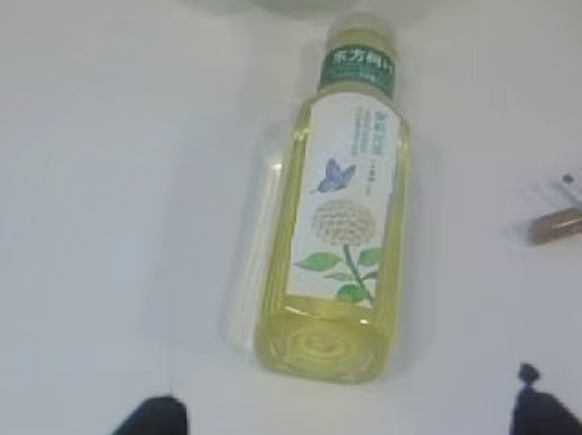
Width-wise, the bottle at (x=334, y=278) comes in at 6 cm.
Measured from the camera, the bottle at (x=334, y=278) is 38 cm away.
